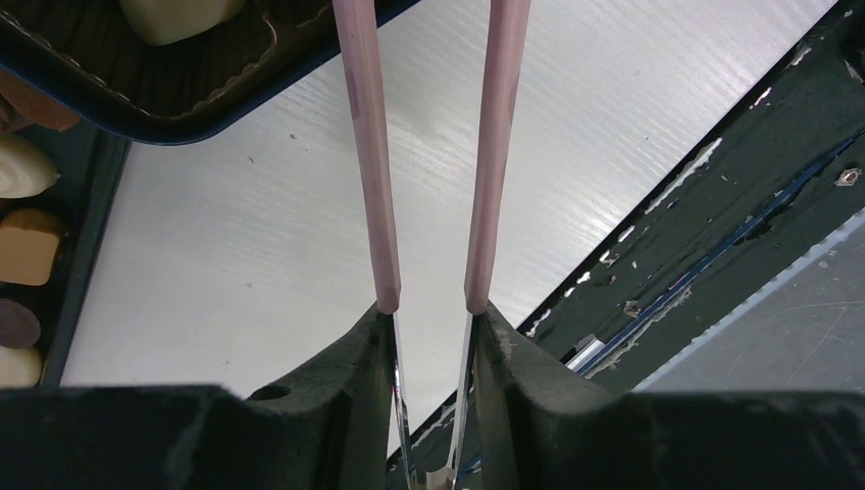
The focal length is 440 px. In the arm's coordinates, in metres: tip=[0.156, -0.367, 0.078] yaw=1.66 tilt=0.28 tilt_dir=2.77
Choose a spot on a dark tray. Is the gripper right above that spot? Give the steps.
Dark tray: pixel (85, 150)
Spot straight below the gripper: (416, 200)
Offset right in the image ≈ -0.125 m
Offset up in the image ≈ 0.035 m
Image right, in the arm's axes = (cos(yaw), sin(yaw)) = (cos(1.66), sin(1.66)) = (-0.089, 0.996)
Image up, in the arm's axes = (-sin(yaw), cos(yaw)) = (-0.996, -0.089)
Move = offset right × image right + offset up × image up = -0.125 × (-0.089, 0.996) + 0.035 × (-0.996, -0.089) = (-0.024, -0.128) m
Goal = tip + move = (0.156, -0.367) + (-0.024, -0.128) = (0.132, -0.495) m
Distance to move = √((-0.024)² + (-0.128)²) = 0.130 m
Lined up (within 0.02 m)? 0.130 ≥ 0.02, so no
